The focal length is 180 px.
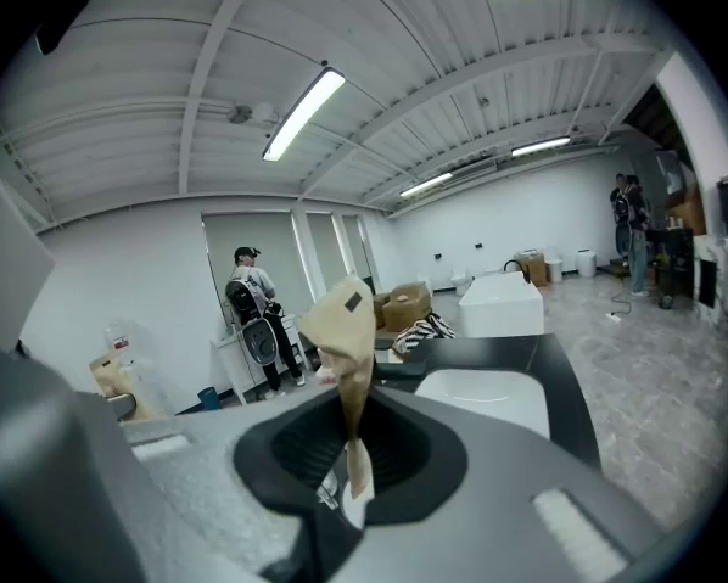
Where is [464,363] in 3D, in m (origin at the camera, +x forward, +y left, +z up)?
(0.500, -0.305, -0.216)

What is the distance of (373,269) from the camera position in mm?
4814

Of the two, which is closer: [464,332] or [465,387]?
[465,387]

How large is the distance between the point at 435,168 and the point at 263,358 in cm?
424.2

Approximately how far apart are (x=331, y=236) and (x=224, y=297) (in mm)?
2521

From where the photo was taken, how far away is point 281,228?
3.12m

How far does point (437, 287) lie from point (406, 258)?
1.26 metres

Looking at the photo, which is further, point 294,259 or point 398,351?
point 294,259

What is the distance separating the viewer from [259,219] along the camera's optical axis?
279.4 centimetres

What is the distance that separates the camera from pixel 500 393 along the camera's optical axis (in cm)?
36.0

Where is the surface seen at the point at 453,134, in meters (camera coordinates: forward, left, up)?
(2.372, -1.507, 2.615)

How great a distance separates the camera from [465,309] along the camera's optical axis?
65.14 inches

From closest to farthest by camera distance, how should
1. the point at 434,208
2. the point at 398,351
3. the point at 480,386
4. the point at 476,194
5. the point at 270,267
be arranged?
1. the point at 480,386
2. the point at 398,351
3. the point at 270,267
4. the point at 476,194
5. the point at 434,208

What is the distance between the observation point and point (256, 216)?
2751 millimetres

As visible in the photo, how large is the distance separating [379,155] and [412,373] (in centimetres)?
309.6

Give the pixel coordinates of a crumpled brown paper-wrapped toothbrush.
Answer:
[345, 342]

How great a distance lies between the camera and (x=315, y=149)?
2.19m

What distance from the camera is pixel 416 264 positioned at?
526.3 cm
